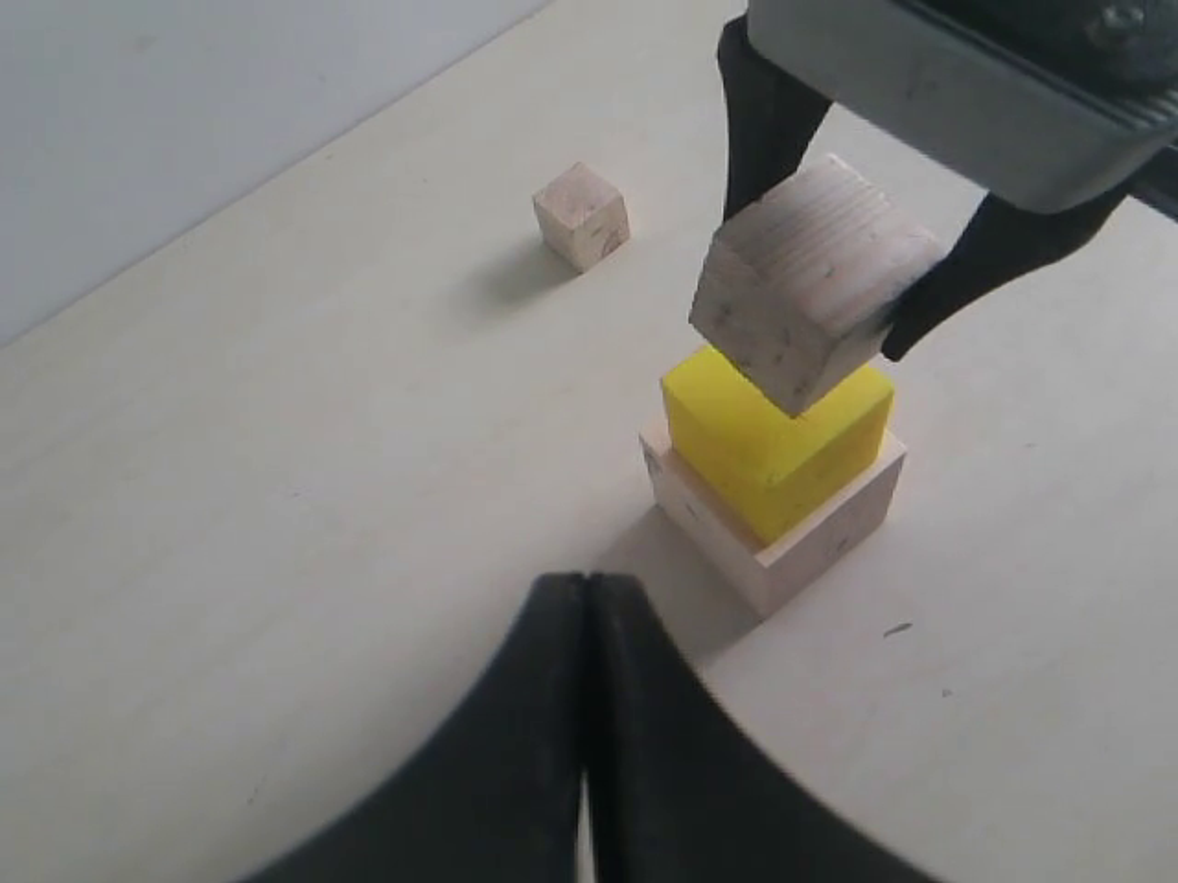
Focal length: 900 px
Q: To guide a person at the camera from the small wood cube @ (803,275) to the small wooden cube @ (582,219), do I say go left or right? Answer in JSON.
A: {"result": "left"}
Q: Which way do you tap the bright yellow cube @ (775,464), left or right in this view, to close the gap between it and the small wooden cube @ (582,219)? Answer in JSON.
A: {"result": "left"}
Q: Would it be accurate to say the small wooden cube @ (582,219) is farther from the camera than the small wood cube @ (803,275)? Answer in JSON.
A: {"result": "yes"}
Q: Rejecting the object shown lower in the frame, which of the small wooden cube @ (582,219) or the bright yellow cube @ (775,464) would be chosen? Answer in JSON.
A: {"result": "the small wooden cube"}
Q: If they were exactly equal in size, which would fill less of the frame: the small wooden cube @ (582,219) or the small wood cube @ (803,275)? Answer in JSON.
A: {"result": "the small wooden cube"}
